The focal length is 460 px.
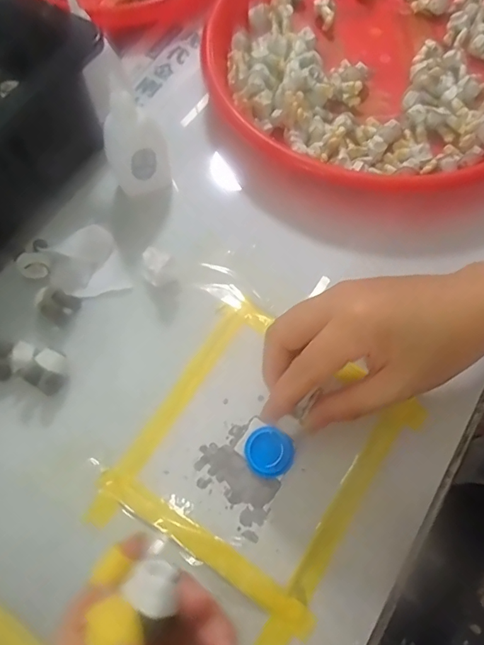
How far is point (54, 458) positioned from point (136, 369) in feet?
0.244

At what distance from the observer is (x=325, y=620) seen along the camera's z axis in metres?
0.253

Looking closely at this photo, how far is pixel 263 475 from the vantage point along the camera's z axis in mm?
277

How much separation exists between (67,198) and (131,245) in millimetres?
70

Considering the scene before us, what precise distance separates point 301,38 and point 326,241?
0.195 meters

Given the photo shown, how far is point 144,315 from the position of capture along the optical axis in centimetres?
32.6

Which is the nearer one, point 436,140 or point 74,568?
point 74,568

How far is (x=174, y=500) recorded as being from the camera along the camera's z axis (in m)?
0.274

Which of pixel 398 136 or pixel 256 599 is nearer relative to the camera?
pixel 256 599

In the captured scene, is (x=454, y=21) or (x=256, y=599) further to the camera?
(x=454, y=21)

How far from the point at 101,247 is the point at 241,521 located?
21.2 centimetres

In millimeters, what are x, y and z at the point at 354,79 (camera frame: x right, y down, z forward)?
(93, -201, 382)

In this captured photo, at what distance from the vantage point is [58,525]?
26.8 cm

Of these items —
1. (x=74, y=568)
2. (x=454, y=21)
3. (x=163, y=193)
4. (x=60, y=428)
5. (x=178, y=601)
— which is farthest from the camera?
(x=454, y=21)

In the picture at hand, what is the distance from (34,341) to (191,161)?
0.580ft

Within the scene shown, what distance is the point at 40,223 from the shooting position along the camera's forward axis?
0.354m

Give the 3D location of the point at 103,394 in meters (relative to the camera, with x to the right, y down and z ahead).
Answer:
(-0.092, 0.048, 0.307)

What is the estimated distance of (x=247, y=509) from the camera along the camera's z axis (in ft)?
0.895

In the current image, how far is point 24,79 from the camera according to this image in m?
0.370

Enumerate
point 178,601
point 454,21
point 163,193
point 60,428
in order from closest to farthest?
point 178,601, point 60,428, point 163,193, point 454,21

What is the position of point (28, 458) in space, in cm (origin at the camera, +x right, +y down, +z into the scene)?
(-13.4, 8.6, 28.9)

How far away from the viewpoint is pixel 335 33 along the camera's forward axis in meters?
0.420

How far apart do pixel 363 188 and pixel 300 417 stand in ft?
0.565
